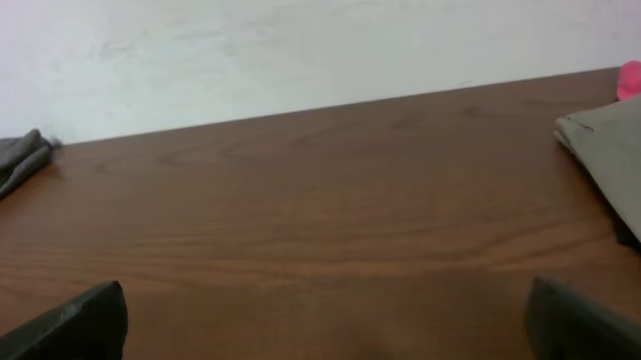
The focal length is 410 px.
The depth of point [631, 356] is 63 millimeters.
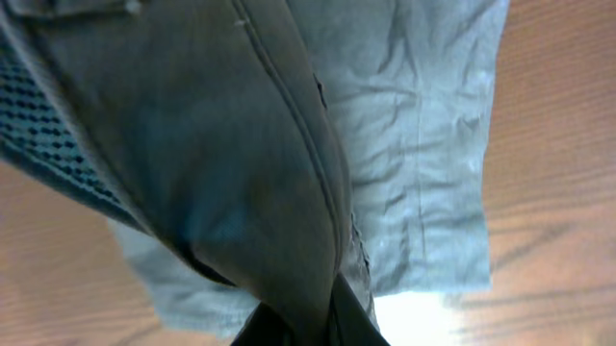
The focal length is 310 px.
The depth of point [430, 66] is 194 millimeters.
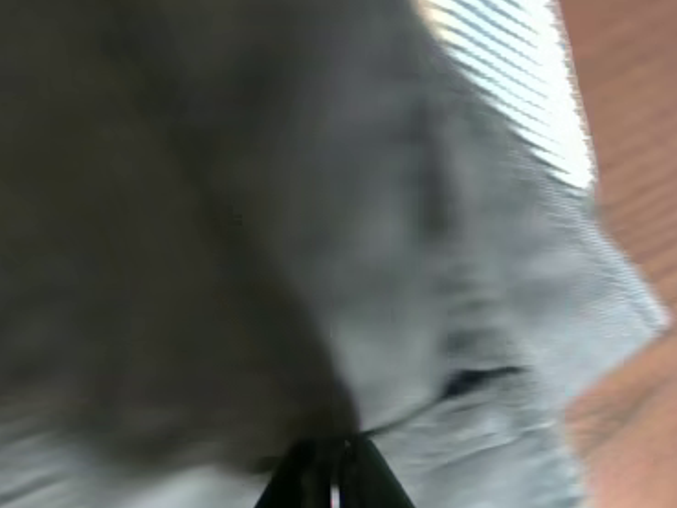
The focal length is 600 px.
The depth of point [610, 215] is 150 millimeters.
